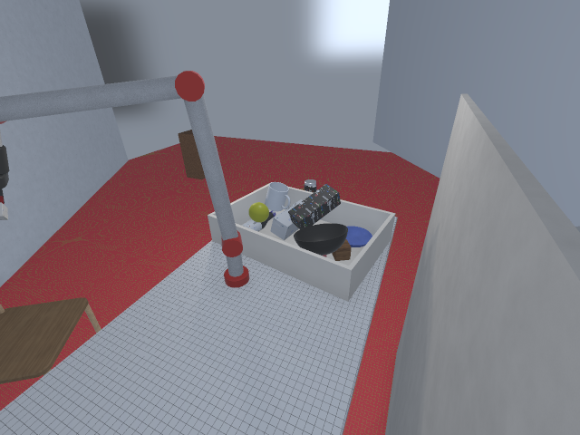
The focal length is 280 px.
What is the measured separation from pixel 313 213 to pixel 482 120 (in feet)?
1.943

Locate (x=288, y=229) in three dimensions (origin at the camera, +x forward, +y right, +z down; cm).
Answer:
(111.6, -0.5, 4.8)

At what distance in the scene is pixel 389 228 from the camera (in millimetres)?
1052

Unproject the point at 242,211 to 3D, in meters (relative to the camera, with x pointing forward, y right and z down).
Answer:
(1.238, -0.208, -0.026)

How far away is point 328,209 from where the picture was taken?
3.584 ft

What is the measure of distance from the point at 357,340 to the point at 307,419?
23.0cm

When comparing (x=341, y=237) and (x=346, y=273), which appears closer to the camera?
(x=346, y=273)

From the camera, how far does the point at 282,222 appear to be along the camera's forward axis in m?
1.106

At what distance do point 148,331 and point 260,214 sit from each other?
1.770ft

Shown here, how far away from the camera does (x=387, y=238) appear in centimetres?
107.2

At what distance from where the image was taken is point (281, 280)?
3.081 feet

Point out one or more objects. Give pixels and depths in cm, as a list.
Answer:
- bowl (321,235): 105.3 cm
- cube (343,252): 99.8 cm
- box (314,207): 105.3 cm

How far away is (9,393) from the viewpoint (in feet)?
5.034

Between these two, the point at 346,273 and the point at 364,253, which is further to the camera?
the point at 364,253

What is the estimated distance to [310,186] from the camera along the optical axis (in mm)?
1419

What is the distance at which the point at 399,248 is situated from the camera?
8.613ft

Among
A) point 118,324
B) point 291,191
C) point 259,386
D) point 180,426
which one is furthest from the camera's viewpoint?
point 291,191

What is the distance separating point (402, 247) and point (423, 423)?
227.6 cm
